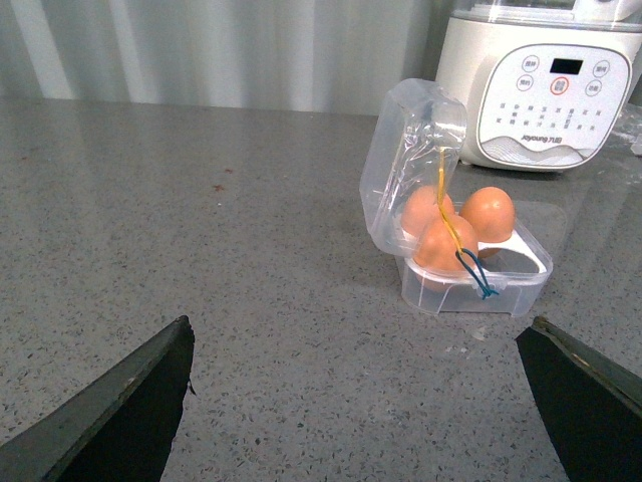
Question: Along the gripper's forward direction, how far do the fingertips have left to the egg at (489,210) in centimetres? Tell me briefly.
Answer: 19.0 cm along the approach axis.

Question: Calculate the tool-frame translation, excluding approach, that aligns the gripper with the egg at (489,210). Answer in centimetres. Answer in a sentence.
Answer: Go 11.5 cm right and 5.4 cm down.

